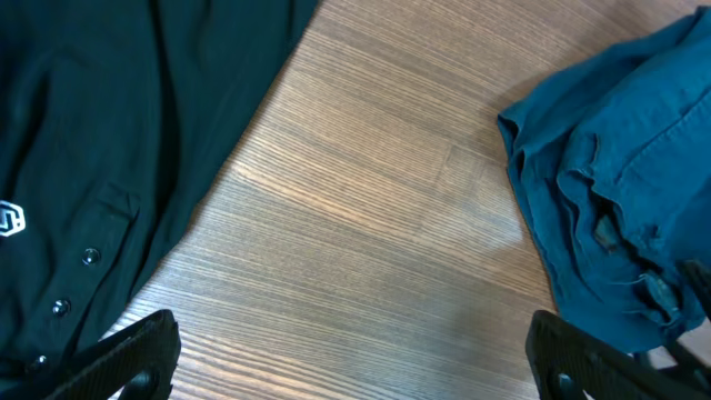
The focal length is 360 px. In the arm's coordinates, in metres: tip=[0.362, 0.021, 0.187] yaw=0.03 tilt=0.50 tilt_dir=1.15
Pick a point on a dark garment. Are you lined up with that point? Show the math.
Dark garment: pixel (606, 132)
Spot straight below the gripper: (296, 240)
Offset right in the image ≈ 0.256 m
Offset up in the image ≈ 0.091 m
Image right, in the arm's axes = (cos(yaw), sin(yaw)) = (cos(0.03), sin(0.03)) = (1.000, 0.030)
Image up, in the arm's axes = (-sin(yaw), cos(yaw)) = (-0.030, 1.000)
Move = offset right × image right + offset up × image up = 0.256 × (1.000, 0.030) + 0.091 × (-0.030, 1.000) = (0.253, 0.099) m
New position = tip + move = (0.362, 0.021) + (0.253, 0.099) = (0.615, 0.120) m
Length of the move = √(0.253² + 0.099²) = 0.272 m
Lined up (within 0.02 m)? 0.272 ≥ 0.02, so no
